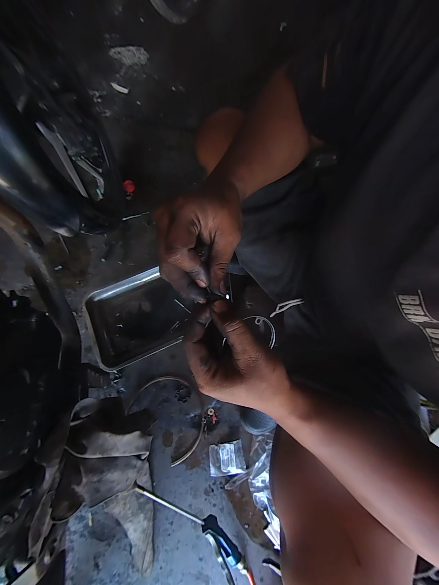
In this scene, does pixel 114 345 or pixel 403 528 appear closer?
pixel 403 528

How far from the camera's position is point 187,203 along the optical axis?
0.17 m

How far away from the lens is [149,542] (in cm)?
49.0

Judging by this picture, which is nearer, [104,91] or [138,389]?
[138,389]

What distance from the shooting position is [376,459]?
0.19 metres

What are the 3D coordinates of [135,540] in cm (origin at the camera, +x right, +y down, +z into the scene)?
(-20.5, 60.3, 49.9)

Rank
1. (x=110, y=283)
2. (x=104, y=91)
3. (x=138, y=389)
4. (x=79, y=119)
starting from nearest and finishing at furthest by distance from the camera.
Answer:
(x=79, y=119), (x=138, y=389), (x=110, y=283), (x=104, y=91)

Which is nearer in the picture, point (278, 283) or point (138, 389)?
point (278, 283)

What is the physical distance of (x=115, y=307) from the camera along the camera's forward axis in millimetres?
653

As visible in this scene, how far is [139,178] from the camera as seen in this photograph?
79.5 centimetres

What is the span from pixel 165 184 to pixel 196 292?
78.0cm

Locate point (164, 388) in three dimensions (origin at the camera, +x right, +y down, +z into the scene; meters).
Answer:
(-0.161, 0.281, 0.598)

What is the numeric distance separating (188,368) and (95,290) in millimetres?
380

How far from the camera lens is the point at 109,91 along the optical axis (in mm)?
933

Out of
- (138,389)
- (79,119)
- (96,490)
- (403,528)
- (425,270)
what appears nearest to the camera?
(425,270)

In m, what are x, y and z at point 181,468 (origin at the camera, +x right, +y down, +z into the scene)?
(-0.102, 0.473, 0.550)

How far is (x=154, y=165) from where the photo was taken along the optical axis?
0.83m

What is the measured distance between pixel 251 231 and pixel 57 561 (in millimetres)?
630

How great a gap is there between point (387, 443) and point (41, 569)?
0.49 m

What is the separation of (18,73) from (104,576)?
1.14m

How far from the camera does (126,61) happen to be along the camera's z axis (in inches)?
38.68

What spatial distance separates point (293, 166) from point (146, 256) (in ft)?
1.79

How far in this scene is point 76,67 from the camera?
2.903 ft
